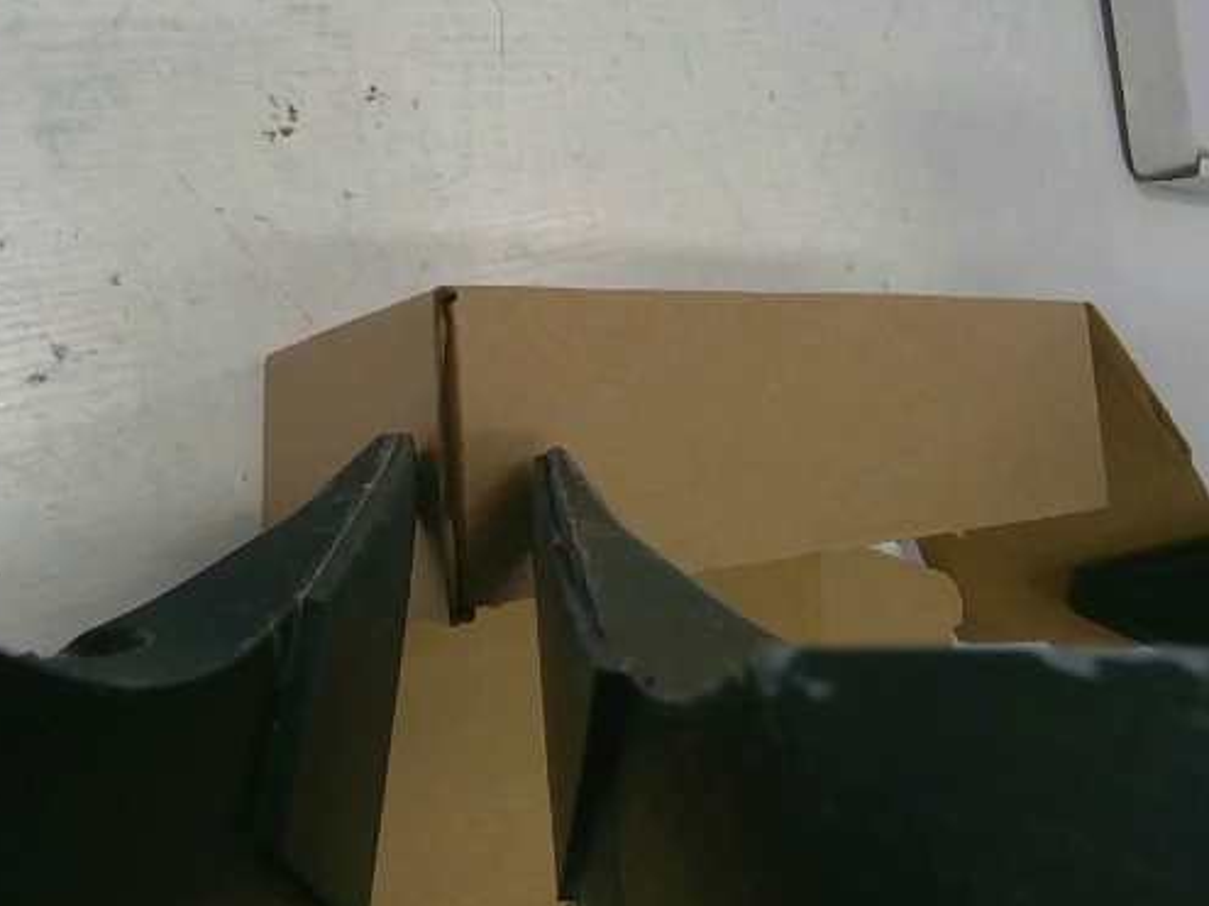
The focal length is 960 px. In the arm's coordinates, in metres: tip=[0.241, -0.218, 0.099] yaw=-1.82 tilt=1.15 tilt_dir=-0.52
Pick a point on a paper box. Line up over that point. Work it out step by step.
Paper box: pixel (770, 435)
Where the gripper would land: (470, 465)
Gap right in the picture ≈ 0.064 m
Gap up in the picture ≈ 0.009 m
Picture right, in the arm's axes = (cos(yaw), sin(yaw)) = (cos(-1.82), sin(-1.82)) = (-0.247, -0.969)
Picture up, in the arm's axes = (-sin(yaw), cos(yaw)) = (0.969, -0.247)
Move = gap right × picture right + gap up × picture up = 0.064 × (-0.247, -0.969) + 0.009 × (0.969, -0.247) = (-0.007, -0.064) m
Target = tip + move = (0.241, -0.218) + (-0.007, -0.064) = (0.234, -0.282) m
Distance to move = √((-0.007)² + (-0.064)²) = 0.064 m
Lined up to begin with (within 0.02 m)? 0.064 ≥ 0.02, so no
